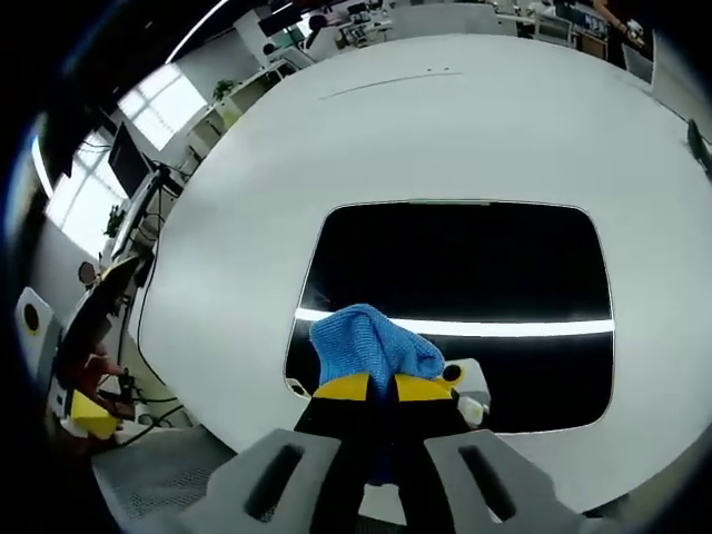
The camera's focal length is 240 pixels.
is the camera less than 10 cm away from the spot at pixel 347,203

no

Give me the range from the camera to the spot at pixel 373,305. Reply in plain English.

It's roughly 15.7 cm from the lens.

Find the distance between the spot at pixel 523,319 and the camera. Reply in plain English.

Roughly 11.9 cm from the viewpoint.

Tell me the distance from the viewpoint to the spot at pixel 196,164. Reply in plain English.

It's 317.8 cm away.

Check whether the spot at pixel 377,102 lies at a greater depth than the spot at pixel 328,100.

no

